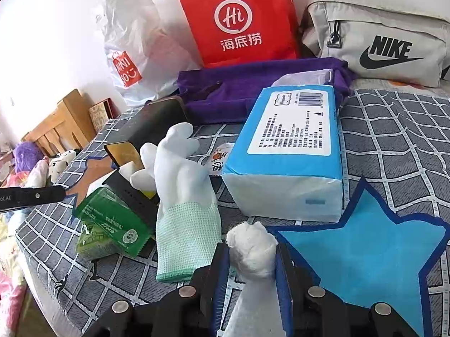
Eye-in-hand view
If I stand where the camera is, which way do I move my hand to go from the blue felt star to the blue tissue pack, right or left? left
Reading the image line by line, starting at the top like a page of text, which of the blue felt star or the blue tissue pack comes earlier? the blue tissue pack
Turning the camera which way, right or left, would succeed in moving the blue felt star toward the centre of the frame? right
